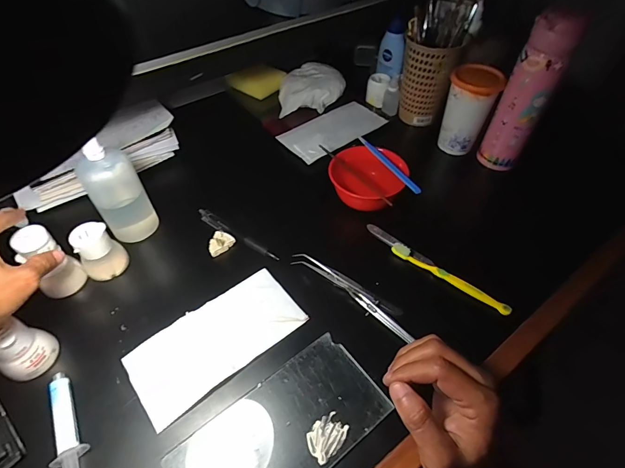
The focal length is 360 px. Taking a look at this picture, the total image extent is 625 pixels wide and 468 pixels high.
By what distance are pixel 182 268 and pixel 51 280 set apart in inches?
7.31

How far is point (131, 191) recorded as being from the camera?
0.46 meters

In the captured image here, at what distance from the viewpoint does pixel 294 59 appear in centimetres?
92.6

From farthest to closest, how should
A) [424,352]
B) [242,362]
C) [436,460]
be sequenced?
[242,362]
[424,352]
[436,460]

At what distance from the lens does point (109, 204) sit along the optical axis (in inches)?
17.61

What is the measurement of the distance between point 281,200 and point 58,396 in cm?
42.2

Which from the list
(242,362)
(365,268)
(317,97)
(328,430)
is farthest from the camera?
(317,97)

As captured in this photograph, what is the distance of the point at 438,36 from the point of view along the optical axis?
0.61m

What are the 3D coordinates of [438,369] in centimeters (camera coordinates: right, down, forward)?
(9.9, 10.6, 28.1)

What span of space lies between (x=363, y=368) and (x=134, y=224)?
0.35m

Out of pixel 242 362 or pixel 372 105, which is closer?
pixel 242 362

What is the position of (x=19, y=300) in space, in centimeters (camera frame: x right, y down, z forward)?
(-25.1, 5.7, 30.9)

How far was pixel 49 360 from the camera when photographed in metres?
0.38

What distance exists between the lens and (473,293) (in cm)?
43.4

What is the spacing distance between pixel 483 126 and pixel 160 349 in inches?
22.20

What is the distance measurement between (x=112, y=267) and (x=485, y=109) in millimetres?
574

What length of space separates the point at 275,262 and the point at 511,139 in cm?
40.2

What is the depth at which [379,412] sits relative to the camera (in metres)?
0.35

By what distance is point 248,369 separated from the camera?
38.3 cm

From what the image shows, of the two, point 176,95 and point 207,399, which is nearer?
point 207,399

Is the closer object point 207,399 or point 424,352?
point 424,352

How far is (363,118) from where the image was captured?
675 mm

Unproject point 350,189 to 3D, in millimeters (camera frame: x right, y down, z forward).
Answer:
(55, -64, 513)
